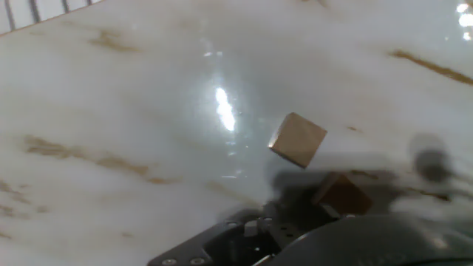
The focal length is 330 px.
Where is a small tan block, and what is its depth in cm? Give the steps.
Position in the image: (296, 140)
Opposite edges: (286, 158), (308, 120)
Size in pixels = √((308 - 286)² + (158 - 120)²) = 44 px
Real size ≈ 3.1 cm
Distance = focal length · real size / size in pixels = 330 · 3.1 / 44 = 23.2 cm
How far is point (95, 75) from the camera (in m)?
0.271
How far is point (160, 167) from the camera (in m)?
0.267
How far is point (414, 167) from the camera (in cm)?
26.4
